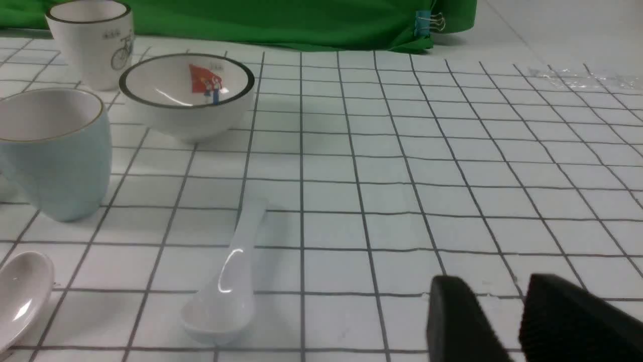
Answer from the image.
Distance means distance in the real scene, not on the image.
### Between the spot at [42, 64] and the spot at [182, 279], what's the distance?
approximately 15.1 inches

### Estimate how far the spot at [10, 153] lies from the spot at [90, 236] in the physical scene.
approximately 3.0 inches

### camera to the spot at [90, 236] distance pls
approximately 12.6 inches

